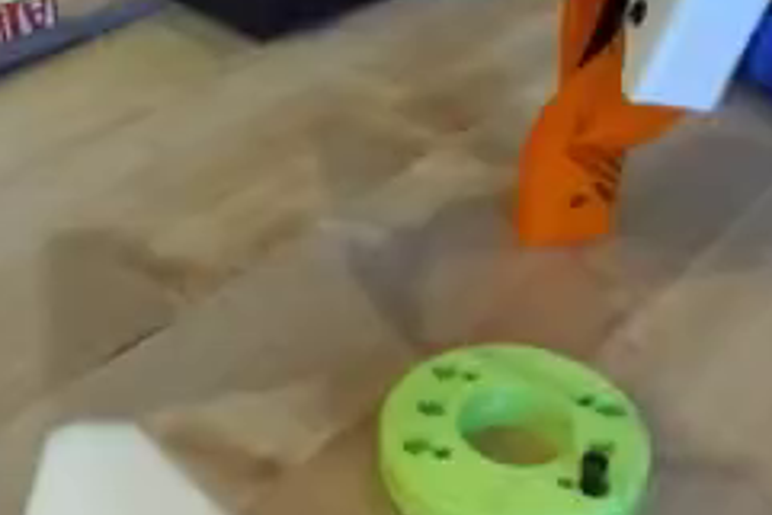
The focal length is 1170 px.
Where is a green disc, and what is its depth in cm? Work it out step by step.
Pixel: (514, 433)
Opposite edges: (382, 455), (648, 455)
Span in the image = 648 - 382 = 266 px
Actual span ≈ 8.6 cm
Distance = focal length · actual span / span in the image = 1170 · 8.6 / 266 = 37.8 cm
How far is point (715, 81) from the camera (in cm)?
41.3
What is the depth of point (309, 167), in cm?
55.4
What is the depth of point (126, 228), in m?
0.512
